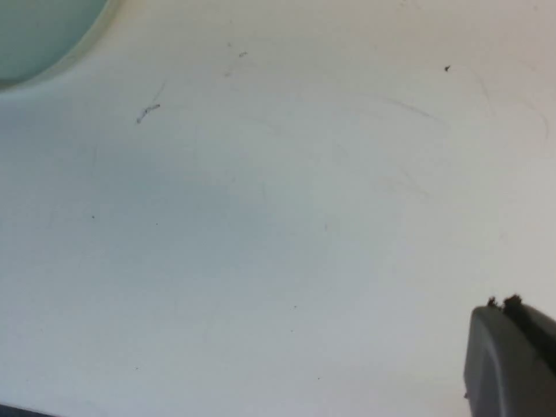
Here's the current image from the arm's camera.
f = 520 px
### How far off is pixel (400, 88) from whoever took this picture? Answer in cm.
~27.0 centimeters

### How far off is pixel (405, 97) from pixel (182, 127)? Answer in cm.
~12.4 centimeters

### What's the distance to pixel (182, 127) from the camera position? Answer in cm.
~30.2 centimeters

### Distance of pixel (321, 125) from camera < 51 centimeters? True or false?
true

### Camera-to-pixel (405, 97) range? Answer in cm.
~26.9 centimeters

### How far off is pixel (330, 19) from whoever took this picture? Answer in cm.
~28.2 centimeters

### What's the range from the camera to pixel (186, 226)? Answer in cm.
~29.8 centimeters

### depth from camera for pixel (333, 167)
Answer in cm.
~27.8 centimeters

